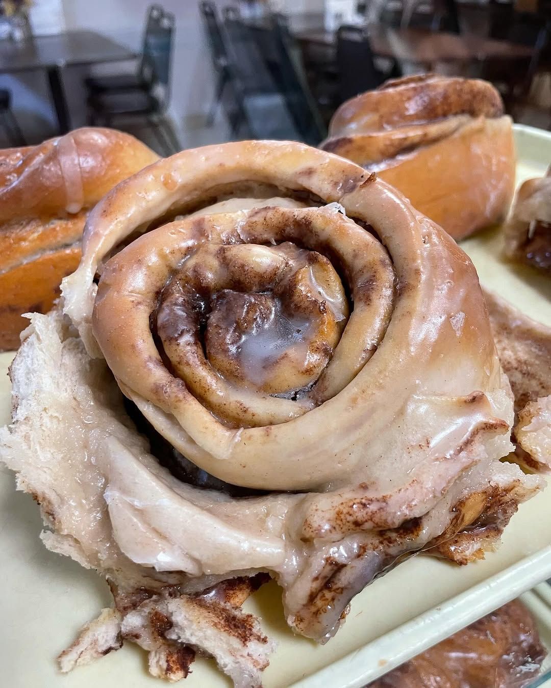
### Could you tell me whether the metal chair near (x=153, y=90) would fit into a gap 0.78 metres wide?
yes

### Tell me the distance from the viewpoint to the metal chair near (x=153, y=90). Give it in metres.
approx. 4.717 metres

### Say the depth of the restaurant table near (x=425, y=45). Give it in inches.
approx. 165.8 inches

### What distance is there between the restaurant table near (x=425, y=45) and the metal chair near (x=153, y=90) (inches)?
approx. 56.9 inches

